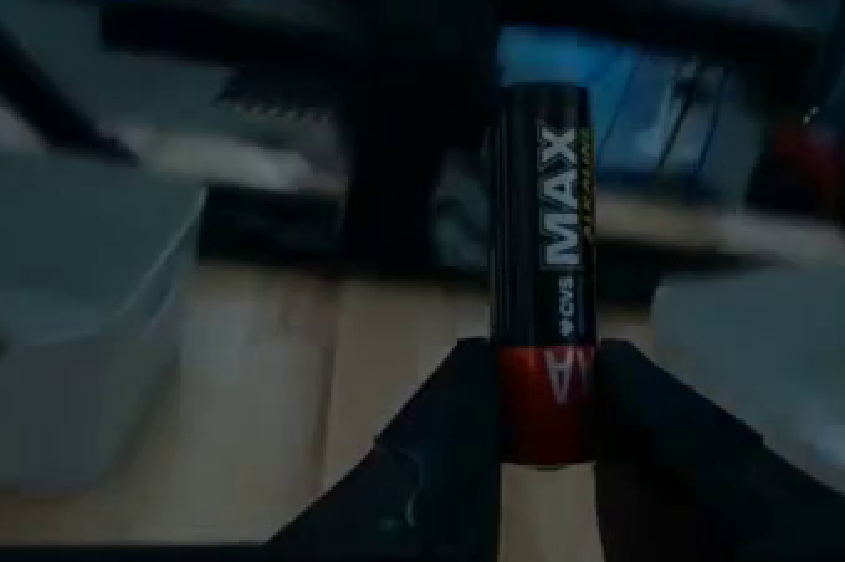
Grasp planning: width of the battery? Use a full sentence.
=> To grasp the battery, the gripper must open about 1.3 centimetres.
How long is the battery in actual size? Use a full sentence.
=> Taking its longest dimension, the battery measures about 4.8 centimetres.
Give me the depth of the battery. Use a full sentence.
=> The battery appears at a camera distance of 10.0 centimetres.
